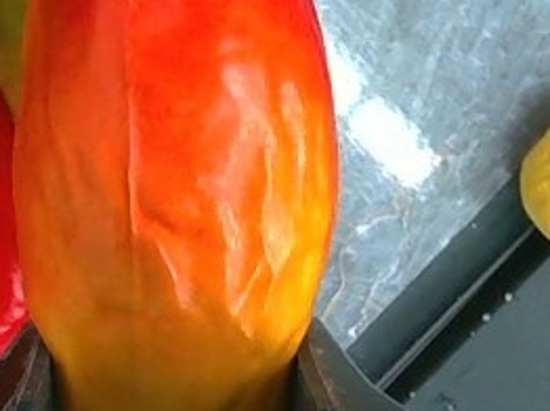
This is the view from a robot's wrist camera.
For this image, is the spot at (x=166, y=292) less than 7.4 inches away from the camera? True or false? true
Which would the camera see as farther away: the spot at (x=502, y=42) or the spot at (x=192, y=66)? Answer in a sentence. I'd go with the spot at (x=502, y=42).
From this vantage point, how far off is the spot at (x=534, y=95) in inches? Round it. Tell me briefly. Depth: 12 inches.
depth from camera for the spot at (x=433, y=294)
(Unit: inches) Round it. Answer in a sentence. Its depth is about 13 inches.
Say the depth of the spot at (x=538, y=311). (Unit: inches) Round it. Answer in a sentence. I'd estimate 13 inches.
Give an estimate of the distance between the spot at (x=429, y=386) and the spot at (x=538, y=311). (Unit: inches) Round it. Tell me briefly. approx 2 inches
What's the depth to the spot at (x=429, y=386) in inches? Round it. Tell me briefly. 13 inches.
